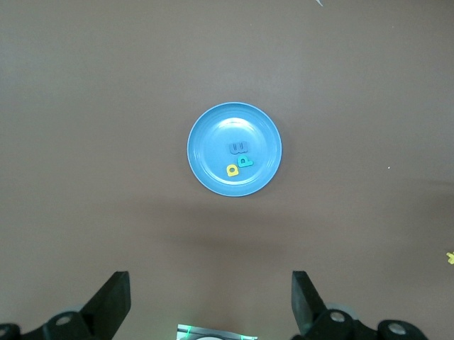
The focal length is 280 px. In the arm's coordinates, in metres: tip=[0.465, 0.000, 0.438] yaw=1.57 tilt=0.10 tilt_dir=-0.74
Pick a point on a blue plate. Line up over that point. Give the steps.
Blue plate: at (234, 142)
Spot straight below the gripper: (238, 168)
Error right in the image ~ -0.008 m
Error up in the image ~ 0.057 m
Image right, in the arm's axes = (cos(yaw), sin(yaw)) = (cos(1.57), sin(1.57)) = (0.001, 1.000)
Image up, in the arm's axes = (-sin(yaw), cos(yaw)) = (-1.000, 0.001)
Move = error right * image right + error up * image up = -0.008 * (0.001, 1.000) + 0.057 * (-1.000, 0.001) = (-0.057, -0.008) m
New position = tip + move = (0.465, 0.000) + (-0.057, -0.008) = (0.408, -0.008) m
Length of the move = sqrt((-0.057)**2 + (-0.008)**2) = 0.058 m
Lined up before the move (within 0.02 m)? 0.058 >= 0.02, so no
